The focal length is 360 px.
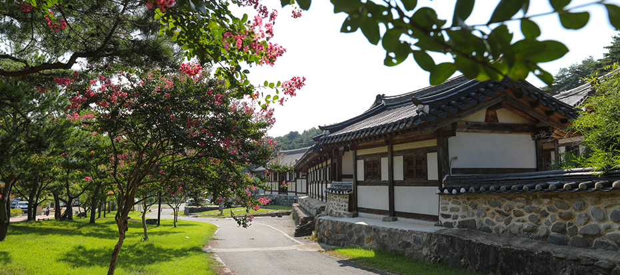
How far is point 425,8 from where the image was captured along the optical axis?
126 centimetres

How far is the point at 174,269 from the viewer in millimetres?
8602

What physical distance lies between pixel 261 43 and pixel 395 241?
7.61 m

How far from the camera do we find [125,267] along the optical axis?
867cm

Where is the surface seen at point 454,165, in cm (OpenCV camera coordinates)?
(367, 72, 925)

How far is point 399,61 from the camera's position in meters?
1.36

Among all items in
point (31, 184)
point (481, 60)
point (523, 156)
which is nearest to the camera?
point (481, 60)

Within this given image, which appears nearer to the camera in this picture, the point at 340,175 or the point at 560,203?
the point at 560,203

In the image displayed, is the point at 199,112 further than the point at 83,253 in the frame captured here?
No

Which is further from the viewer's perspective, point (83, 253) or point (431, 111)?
point (83, 253)

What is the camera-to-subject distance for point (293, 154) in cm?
4716

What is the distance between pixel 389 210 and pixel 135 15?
8.37 m

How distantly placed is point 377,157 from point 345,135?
1.28 metres

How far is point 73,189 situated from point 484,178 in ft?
85.5

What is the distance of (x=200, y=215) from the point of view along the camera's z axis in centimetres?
3338

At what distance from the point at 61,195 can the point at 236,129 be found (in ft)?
92.1

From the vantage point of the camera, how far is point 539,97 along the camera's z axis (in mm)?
9281

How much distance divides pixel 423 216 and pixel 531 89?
20.5 feet

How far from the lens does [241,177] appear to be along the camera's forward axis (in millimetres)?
6938

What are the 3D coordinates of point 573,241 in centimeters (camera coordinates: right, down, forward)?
(426, 169, 589)

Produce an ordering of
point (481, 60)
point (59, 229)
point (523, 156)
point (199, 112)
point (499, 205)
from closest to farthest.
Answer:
point (481, 60) → point (199, 112) → point (499, 205) → point (523, 156) → point (59, 229)

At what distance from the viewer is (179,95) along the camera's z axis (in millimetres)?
6031

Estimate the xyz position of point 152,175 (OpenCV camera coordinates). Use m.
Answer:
(-3.08, 0.74, 7.11)
